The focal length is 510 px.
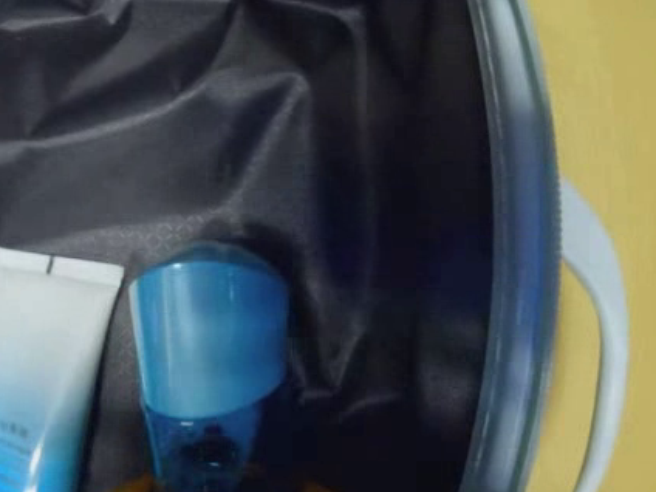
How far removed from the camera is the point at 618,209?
22.3 centimetres

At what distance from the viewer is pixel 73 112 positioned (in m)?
0.182

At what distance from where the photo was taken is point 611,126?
8.92 inches

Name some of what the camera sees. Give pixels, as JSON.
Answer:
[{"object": "clear blue bottle", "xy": [211, 375]}, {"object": "white-and-blue tube", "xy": [39, 390]}]

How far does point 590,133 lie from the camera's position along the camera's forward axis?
225 mm

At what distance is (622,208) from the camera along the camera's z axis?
223 mm

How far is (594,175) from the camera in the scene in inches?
8.81

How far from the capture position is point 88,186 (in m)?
0.178
